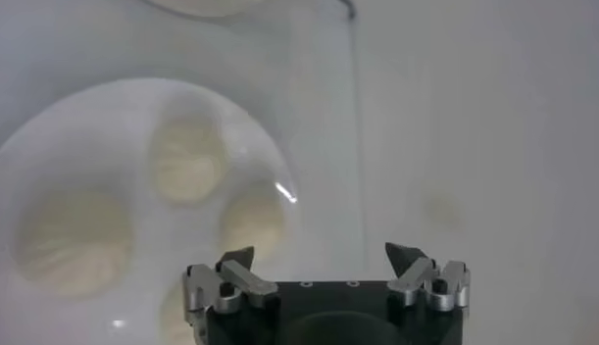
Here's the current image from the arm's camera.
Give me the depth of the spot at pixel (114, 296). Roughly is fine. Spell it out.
twenty-nine centimetres
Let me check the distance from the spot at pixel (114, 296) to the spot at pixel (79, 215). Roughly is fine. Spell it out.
eight centimetres
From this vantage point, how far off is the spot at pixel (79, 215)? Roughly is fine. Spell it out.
twenty-eight centimetres
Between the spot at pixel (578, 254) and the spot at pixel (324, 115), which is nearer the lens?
the spot at pixel (578, 254)
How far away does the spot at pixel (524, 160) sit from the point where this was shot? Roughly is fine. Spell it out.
forty-one centimetres
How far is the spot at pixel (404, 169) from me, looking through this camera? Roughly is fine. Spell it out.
fifty-three centimetres
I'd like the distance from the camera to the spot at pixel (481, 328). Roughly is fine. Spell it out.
forty-three centimetres
